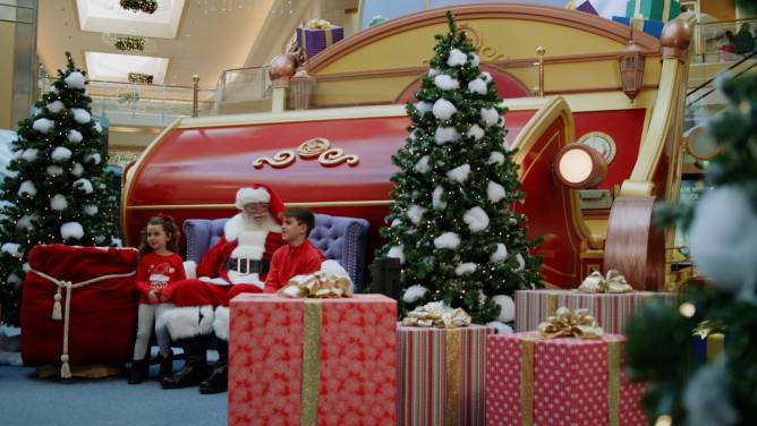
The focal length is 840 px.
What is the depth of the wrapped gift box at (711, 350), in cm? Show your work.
Opposite edges: (693, 342), (725, 342)
True size ~ 13.9 cm
Size in the image = 725 - 693 = 32 px
Depth = focal length * true size / size in the image = 840 * 13.9 / 32 = 364.9 cm
